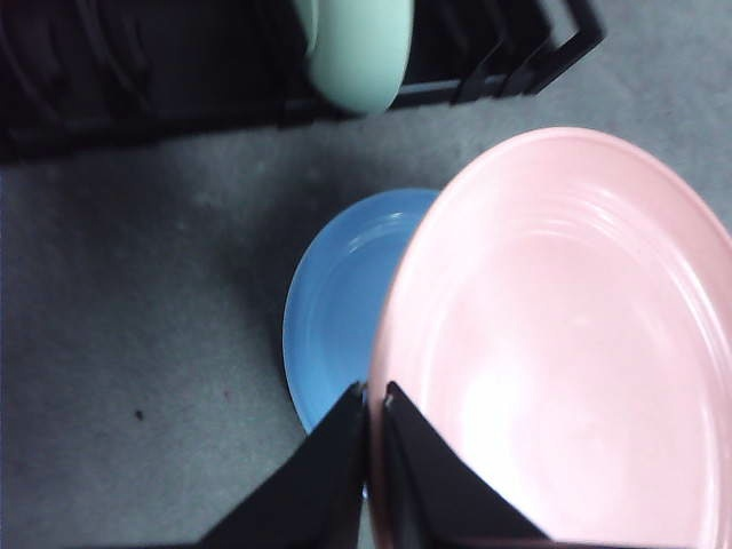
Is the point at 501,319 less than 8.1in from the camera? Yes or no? yes
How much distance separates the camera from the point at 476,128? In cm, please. 42cm
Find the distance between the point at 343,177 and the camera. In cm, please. 35cm
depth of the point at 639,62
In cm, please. 53cm
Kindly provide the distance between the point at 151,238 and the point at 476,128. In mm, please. 259mm
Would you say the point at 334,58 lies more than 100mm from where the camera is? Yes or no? yes
